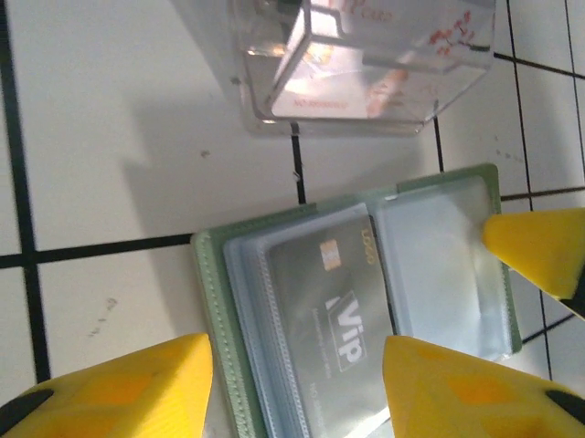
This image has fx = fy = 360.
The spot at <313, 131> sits 0.16 meters from the camera.
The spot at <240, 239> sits 0.13 meters from the camera.
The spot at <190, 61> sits 0.14 meters from the camera.
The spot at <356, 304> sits 0.16 meters from the camera.
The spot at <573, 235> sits 0.13 meters from the camera.
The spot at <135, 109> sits 0.13 meters from the camera.
